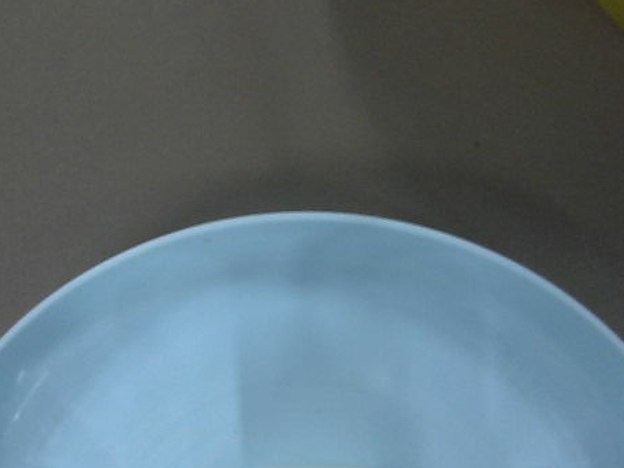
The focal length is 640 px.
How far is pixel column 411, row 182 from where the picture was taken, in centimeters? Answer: 15.4
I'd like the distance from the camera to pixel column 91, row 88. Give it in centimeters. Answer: 15.0
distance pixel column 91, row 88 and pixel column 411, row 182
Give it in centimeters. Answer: 8.0
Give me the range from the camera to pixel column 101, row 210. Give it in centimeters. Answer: 15.1
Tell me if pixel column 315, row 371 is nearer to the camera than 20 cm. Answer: Yes.
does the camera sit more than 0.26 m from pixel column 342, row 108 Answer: No.
